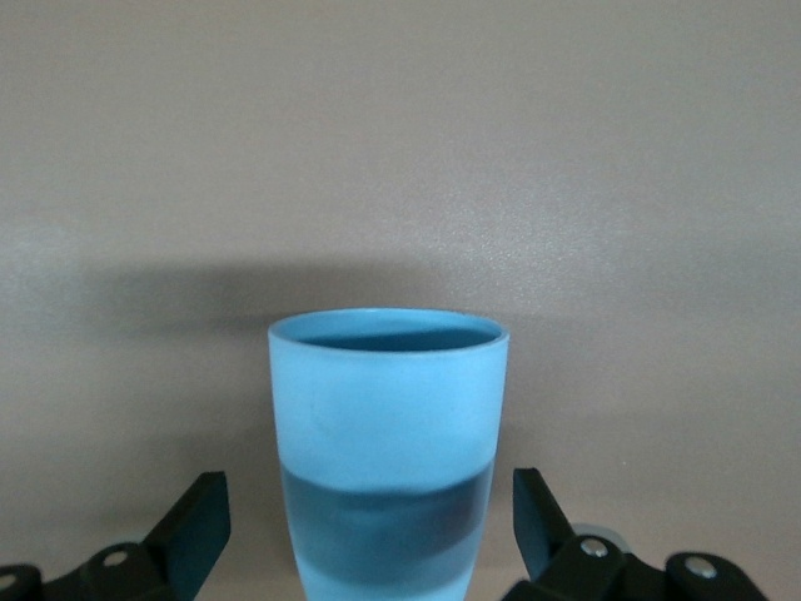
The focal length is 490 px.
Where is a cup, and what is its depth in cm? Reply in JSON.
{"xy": [388, 395], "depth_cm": 12.7}
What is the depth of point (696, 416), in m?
0.203
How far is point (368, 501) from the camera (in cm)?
13.4
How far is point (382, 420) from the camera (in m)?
0.128
